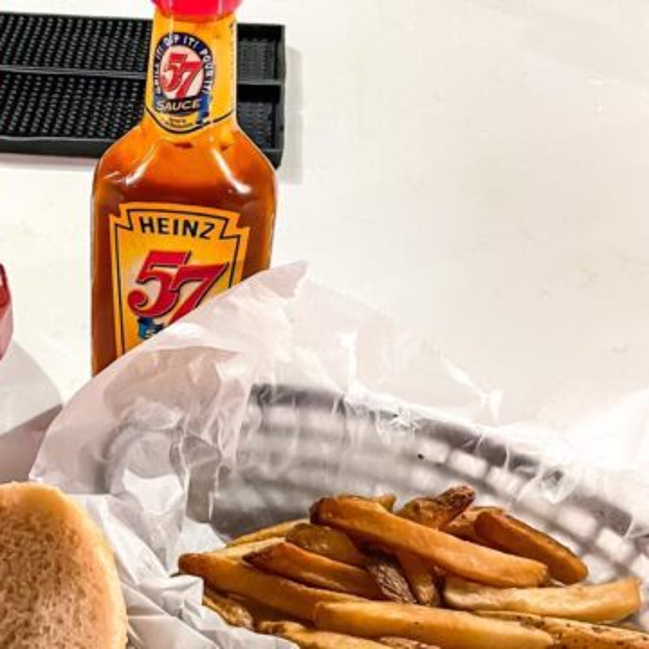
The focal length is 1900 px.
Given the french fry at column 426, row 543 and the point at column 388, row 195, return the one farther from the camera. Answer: That would be the point at column 388, row 195.
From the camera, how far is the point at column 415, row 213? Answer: It's 0.859 m away.
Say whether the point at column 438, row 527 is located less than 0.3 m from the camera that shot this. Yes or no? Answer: No.
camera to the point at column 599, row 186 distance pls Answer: Maybe 0.877 m.
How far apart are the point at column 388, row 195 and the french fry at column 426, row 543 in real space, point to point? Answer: Estimated: 0.272 m.
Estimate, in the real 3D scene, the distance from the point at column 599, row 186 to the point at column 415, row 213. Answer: ~0.091 m
